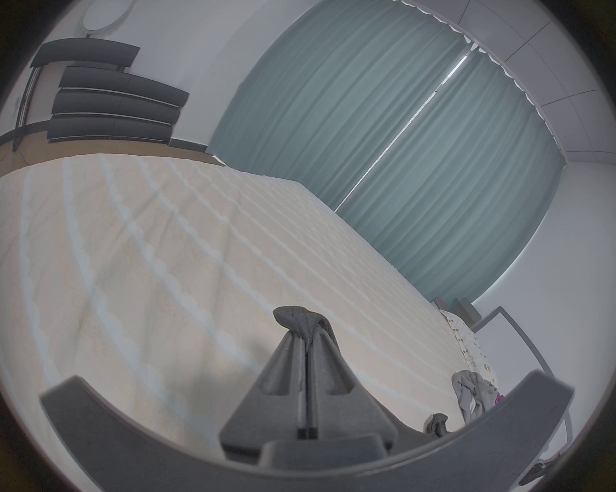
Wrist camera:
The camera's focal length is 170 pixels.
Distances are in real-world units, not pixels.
How distant is point (278, 120) from point (414, 371)? approx. 195 cm
Estimate how far point (437, 198) lies from point (257, 102) in the physical scene. approx. 197 cm
Tell me the distance from the camera to point (278, 120). approx. 138 cm
what is distance of point (396, 103) to the camera approx. 102 cm
How much distance lies between point (317, 175) and point (396, 103), point to point? approx. 95 cm
